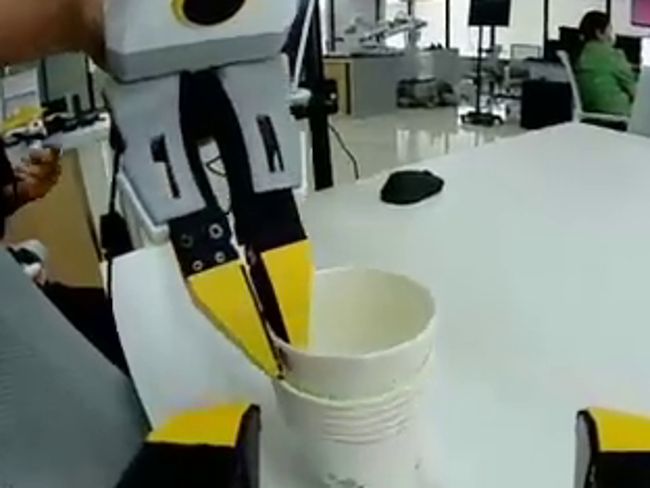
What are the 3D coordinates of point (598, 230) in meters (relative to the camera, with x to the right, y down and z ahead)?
(0.347, -0.011, 0.483)

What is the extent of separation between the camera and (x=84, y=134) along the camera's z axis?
157.1cm

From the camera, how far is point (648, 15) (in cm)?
193.5

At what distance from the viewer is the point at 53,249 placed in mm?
1616

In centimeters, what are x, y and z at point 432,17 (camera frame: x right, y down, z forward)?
(129.7, -291.4, 499.1)

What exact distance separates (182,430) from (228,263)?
3.15 inches

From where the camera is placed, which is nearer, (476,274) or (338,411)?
(338,411)

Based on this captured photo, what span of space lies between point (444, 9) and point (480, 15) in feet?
4.742

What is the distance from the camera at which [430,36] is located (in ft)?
16.711

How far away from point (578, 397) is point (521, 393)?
4.2cm

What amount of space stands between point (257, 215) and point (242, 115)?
0.143 feet

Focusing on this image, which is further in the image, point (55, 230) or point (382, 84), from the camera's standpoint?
point (382, 84)

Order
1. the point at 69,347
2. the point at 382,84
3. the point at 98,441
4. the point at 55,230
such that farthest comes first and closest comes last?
the point at 382,84 → the point at 55,230 → the point at 69,347 → the point at 98,441

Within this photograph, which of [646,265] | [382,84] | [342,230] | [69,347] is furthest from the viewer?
[382,84]

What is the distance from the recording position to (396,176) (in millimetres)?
634

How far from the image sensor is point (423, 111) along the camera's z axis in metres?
4.984

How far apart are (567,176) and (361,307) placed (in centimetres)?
61.8

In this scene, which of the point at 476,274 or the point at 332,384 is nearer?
the point at 332,384

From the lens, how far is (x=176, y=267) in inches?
19.68

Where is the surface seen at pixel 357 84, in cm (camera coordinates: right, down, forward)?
(32.7, -179.1, 471.6)

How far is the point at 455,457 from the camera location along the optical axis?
0.792 ft

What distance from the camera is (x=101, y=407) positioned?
0.909 ft

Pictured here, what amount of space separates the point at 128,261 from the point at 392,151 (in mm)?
3133
